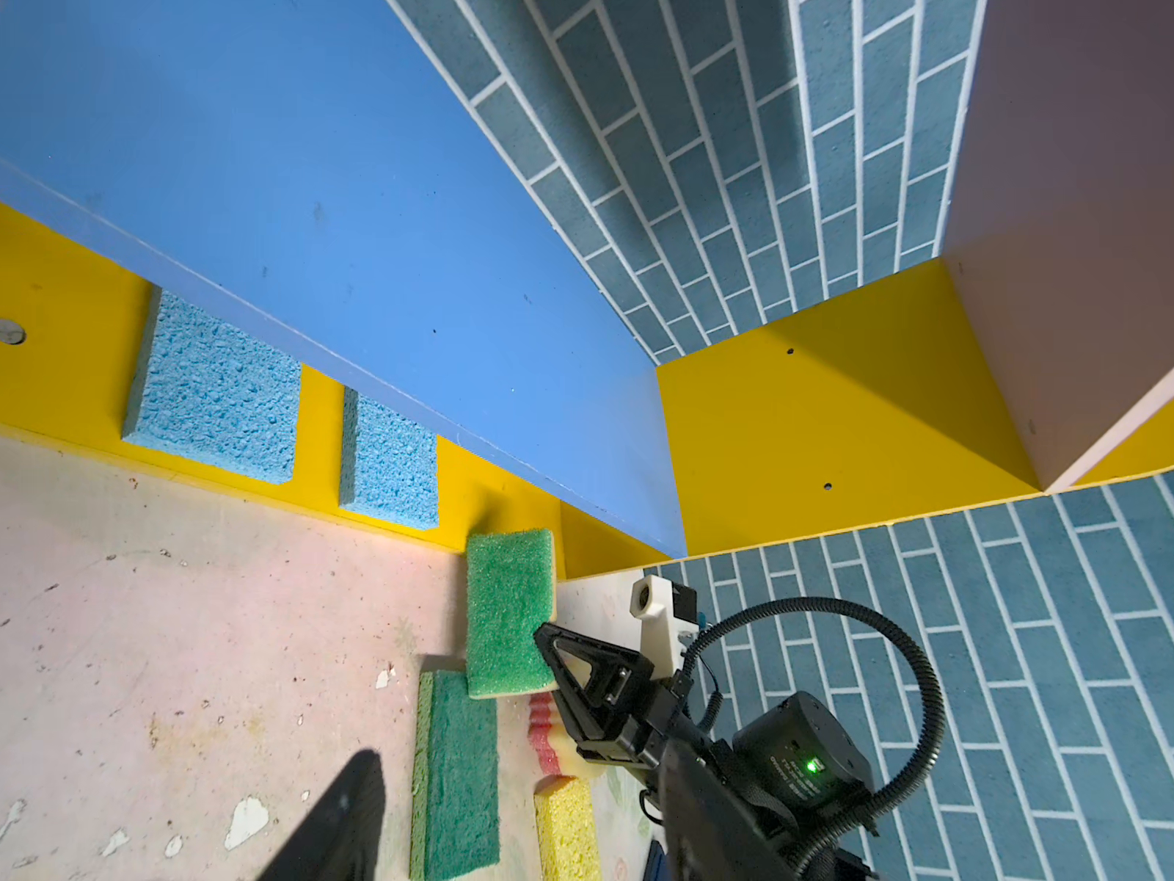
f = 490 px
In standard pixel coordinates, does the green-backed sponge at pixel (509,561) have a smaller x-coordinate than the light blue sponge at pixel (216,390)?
No
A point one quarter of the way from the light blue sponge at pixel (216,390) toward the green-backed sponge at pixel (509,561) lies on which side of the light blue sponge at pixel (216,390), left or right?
Right
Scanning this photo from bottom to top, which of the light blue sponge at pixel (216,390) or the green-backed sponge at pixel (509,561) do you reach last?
The light blue sponge
